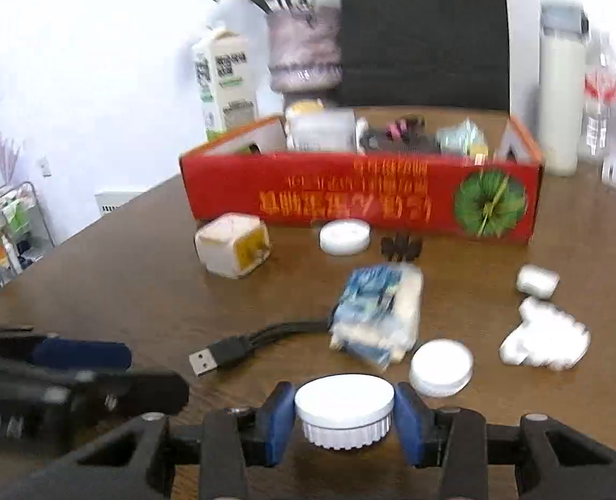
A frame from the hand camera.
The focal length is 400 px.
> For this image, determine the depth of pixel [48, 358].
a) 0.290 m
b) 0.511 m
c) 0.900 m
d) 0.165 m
d
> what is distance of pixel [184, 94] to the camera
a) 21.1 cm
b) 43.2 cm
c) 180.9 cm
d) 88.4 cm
d
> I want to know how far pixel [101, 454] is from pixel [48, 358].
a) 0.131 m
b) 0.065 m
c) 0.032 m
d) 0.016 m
a
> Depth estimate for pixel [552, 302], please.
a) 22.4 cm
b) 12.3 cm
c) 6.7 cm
a
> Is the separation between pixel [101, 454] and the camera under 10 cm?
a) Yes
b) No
a
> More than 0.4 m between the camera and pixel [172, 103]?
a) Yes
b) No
a
